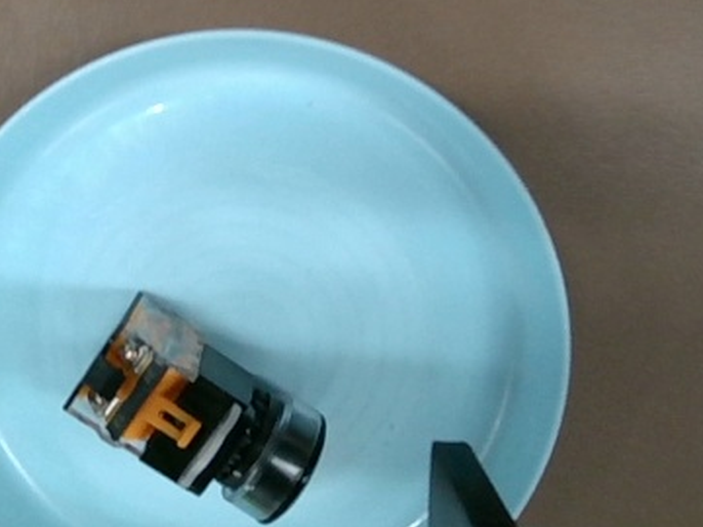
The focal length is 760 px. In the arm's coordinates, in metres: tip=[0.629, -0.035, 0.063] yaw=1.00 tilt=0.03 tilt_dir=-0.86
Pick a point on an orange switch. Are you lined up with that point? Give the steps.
Orange switch: at (192, 406)
Where the gripper would land: (216, 416)
Offset right in the picture: about -0.006 m
Offset up in the picture: about 0.002 m
Picture right, in the arm's axes = (cos(yaw), sin(yaw)) = (cos(1.00), sin(1.00)) = (0.540, 0.841)
Picture up, in the arm's axes = (-sin(yaw), cos(yaw)) = (-0.841, 0.540)
Move = offset right * picture right + offset up * picture up = -0.006 * (0.540, 0.841) + 0.002 * (-0.841, 0.540) = (-0.005, -0.004) m
New position = tip + move = (0.629, -0.035) + (-0.005, -0.004) = (0.624, -0.039) m
Distance to move = sqrt((-0.005)^2 + (-0.004)^2) = 0.006 m
Lined up (within 0.02 m)? 0.006 < 0.02, so yes
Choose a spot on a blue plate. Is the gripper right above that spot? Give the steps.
Blue plate: at (239, 207)
Where the gripper would land: (216, 416)
Offset right in the picture: about 0.006 m
Offset up in the picture: about 0.051 m
Picture right, in the arm's axes = (cos(yaw), sin(yaw)) = (cos(1.00), sin(1.00)) = (0.540, 0.841)
Picture up, in the arm's axes = (-sin(yaw), cos(yaw)) = (-0.841, 0.540)
Move = offset right * picture right + offset up * picture up = 0.006 * (0.540, 0.841) + 0.051 * (-0.841, 0.540) = (-0.040, 0.033) m
New position = tip + move = (0.629, -0.035) + (-0.040, 0.033) = (0.589, -0.002) m
Distance to move = sqrt((-0.040)^2 + 0.033^2) = 0.052 m
Lined up (within 0.02 m)? 0.052 >= 0.02, so no
